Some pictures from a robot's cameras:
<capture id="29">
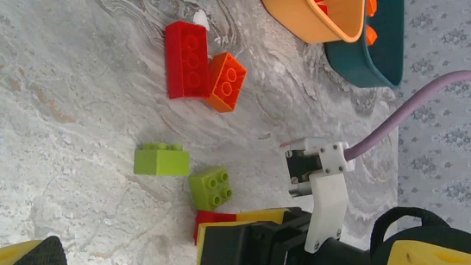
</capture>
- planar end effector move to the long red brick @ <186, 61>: left 1.2 in; up 0.1 in
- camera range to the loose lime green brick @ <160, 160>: 9.8 in
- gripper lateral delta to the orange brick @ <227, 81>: right 0.2 in
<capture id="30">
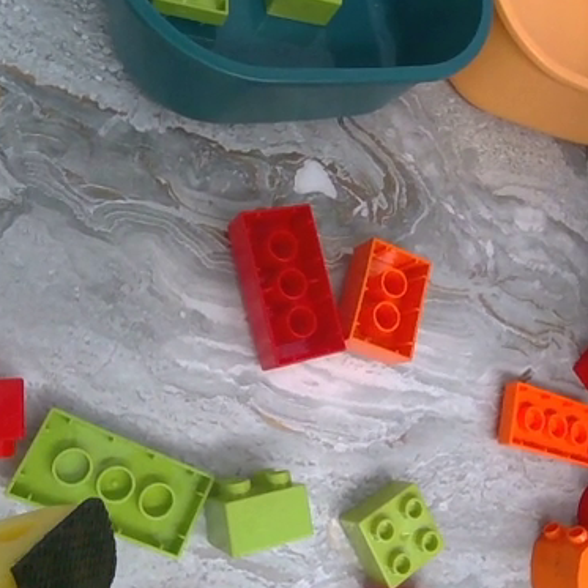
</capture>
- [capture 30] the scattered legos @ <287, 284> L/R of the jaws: left
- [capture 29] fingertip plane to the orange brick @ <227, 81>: 9.5 in
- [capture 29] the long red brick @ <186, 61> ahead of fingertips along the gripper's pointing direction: 8.4 in
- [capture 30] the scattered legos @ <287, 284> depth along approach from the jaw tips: 6.5 in
